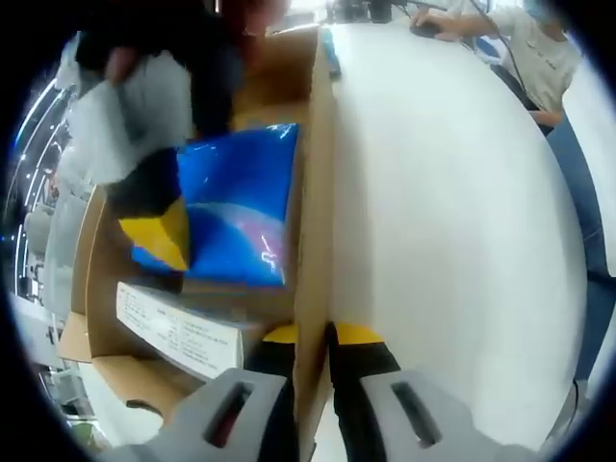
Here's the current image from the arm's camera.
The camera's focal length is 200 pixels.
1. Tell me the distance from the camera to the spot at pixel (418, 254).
13.2 centimeters
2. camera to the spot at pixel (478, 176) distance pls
13.8 centimeters
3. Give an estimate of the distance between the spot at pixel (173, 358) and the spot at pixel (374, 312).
12.5 centimeters
